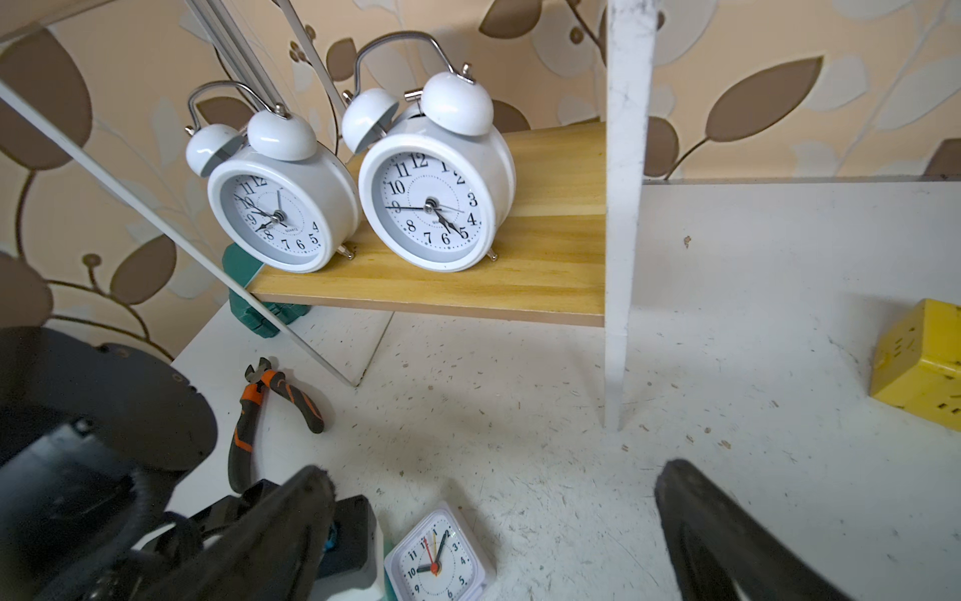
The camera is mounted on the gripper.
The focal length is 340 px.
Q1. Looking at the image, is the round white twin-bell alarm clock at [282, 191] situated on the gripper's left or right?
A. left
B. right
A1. A

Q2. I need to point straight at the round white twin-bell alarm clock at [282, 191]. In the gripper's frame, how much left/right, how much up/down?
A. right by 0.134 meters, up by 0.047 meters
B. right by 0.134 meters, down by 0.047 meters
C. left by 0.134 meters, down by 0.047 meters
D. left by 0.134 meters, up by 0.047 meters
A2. D

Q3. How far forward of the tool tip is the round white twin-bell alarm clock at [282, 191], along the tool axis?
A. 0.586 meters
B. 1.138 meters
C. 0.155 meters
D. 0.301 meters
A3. C

